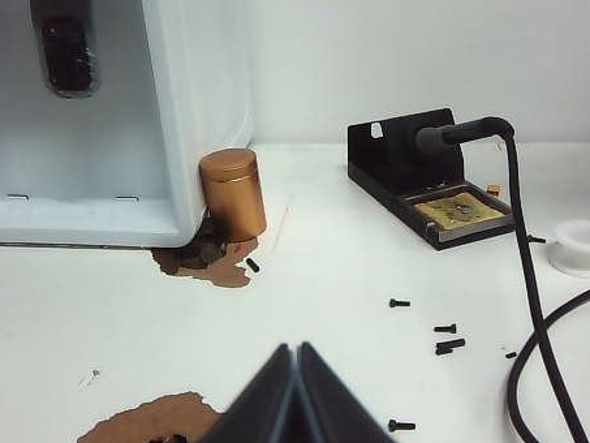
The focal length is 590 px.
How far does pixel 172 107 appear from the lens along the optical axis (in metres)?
0.434

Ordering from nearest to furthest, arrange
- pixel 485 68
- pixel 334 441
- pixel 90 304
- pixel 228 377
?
pixel 334 441
pixel 228 377
pixel 90 304
pixel 485 68

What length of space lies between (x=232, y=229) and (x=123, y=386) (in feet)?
0.583

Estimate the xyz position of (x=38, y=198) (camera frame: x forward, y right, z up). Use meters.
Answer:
(0.542, -0.236, 0.021)

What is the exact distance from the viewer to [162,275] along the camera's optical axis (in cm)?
45.9

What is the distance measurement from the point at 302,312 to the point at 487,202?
208 mm

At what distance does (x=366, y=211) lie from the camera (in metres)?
0.541

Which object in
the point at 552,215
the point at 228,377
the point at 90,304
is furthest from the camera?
the point at 552,215

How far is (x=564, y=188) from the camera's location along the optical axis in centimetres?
56.8

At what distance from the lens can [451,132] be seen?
1.523ft

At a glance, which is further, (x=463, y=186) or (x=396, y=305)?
(x=463, y=186)

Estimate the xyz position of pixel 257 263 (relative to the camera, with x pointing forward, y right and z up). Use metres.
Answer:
(0.469, -0.030, -0.034)

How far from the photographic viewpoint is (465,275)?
1.458ft

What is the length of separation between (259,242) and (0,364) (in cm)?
21.1

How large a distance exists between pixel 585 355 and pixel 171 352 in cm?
25.5

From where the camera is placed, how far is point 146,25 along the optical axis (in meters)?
0.404

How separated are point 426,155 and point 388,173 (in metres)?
0.042

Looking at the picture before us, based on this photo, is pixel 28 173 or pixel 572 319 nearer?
pixel 572 319

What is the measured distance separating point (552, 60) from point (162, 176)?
433 mm

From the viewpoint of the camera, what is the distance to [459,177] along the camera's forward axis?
1.812 ft

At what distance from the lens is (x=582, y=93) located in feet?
2.139

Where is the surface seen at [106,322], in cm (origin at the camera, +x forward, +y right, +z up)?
(41.2, -13.1, -7.0)

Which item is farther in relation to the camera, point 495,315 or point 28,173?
point 28,173
